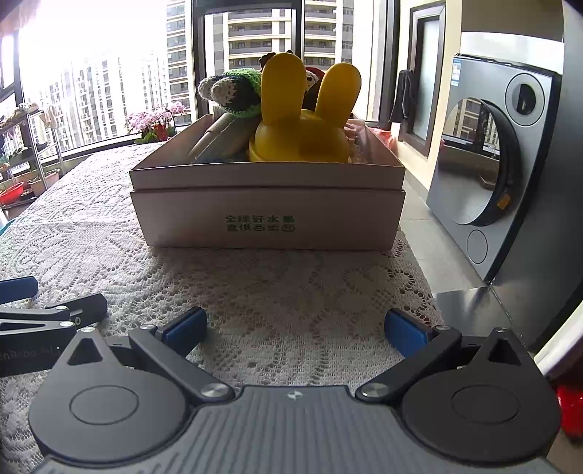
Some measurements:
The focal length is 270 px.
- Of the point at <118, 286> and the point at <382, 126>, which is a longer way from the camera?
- the point at <382, 126>
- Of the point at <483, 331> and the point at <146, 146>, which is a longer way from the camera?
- the point at <483, 331>
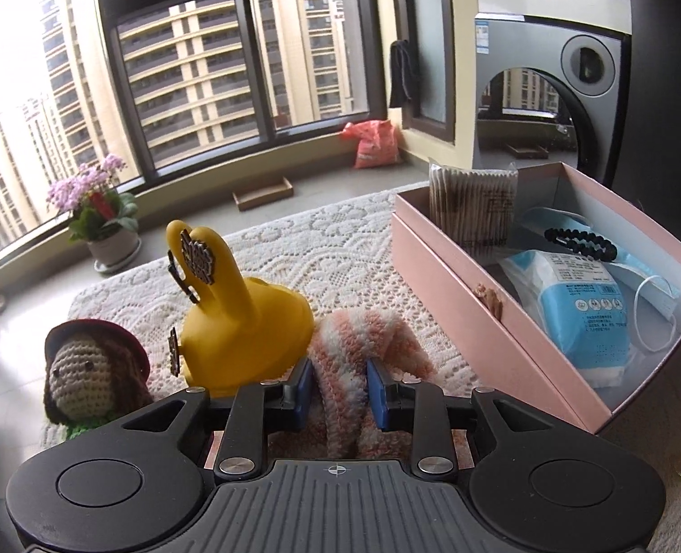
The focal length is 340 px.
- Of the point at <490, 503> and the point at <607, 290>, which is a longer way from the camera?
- the point at <607, 290>
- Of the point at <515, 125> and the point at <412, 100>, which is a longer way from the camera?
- the point at <412, 100>
